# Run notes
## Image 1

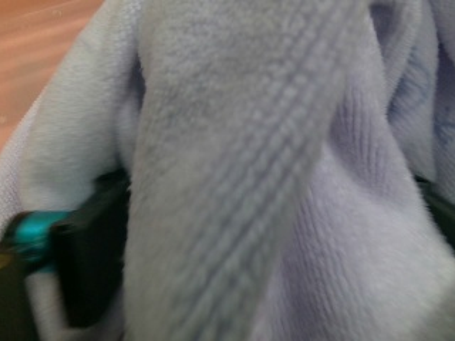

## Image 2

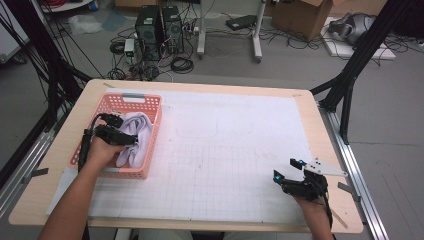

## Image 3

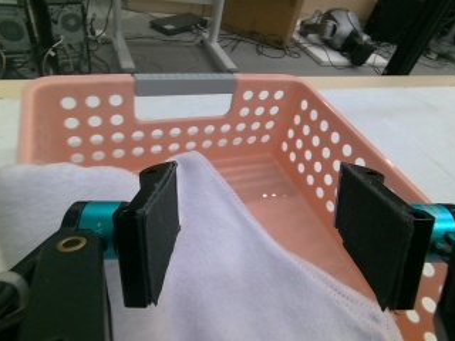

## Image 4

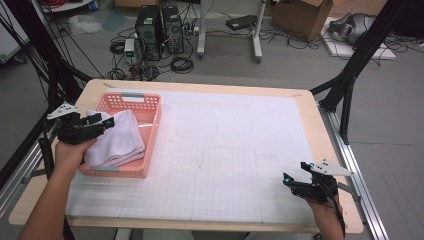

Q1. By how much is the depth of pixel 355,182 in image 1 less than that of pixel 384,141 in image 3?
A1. 32.1 centimeters

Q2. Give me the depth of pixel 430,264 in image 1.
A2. around 6.2 centimeters

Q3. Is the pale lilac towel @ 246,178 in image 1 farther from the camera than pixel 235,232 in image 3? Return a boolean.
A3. false

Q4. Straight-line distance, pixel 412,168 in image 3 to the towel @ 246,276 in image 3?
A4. around 27.3 centimeters

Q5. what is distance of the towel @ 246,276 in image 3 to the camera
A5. around 18.4 centimeters

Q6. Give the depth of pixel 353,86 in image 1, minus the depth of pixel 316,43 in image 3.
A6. -238.5 centimeters

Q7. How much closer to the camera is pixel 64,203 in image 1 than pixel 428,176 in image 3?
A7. 26.4 centimeters

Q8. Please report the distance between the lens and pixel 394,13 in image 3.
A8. around 274.8 centimeters

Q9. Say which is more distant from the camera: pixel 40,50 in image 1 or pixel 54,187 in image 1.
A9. pixel 40,50 in image 1

